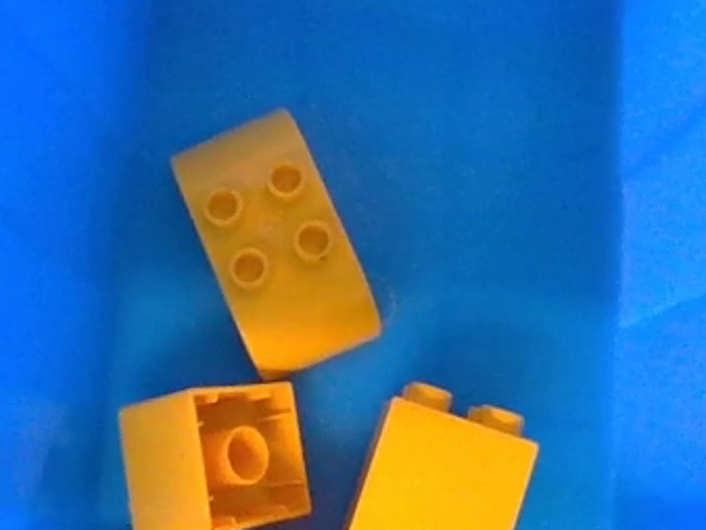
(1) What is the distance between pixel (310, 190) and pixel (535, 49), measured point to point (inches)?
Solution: 3.0 in
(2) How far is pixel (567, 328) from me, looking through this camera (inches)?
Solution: 8.2 in
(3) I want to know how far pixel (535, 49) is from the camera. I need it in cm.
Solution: 22.4 cm
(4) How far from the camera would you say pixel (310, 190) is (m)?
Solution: 0.194 m
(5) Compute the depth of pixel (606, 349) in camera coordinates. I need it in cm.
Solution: 20.8 cm
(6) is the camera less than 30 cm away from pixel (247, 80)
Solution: Yes
